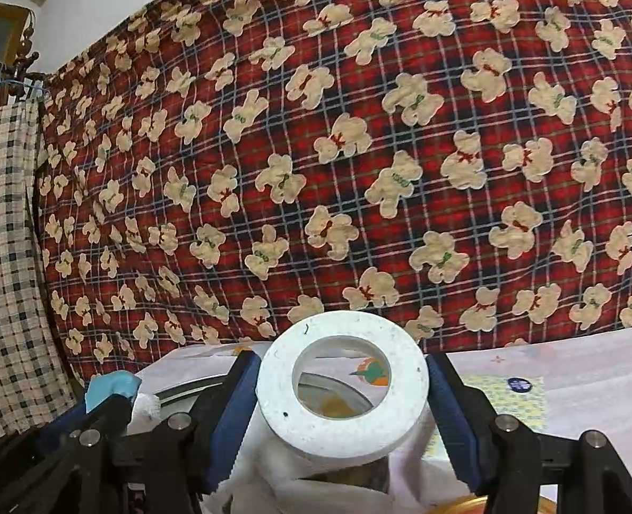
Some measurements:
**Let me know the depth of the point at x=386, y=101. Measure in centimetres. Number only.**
38.0

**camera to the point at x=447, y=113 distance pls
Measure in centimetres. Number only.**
36.1

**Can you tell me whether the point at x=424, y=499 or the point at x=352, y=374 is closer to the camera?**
point at x=424, y=499

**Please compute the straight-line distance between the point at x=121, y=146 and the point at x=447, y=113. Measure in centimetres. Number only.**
59.7

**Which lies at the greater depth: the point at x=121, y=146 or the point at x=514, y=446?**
point at x=121, y=146

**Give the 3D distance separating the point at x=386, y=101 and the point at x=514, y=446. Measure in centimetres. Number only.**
40.7

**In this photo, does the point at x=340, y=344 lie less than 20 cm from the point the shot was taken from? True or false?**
true

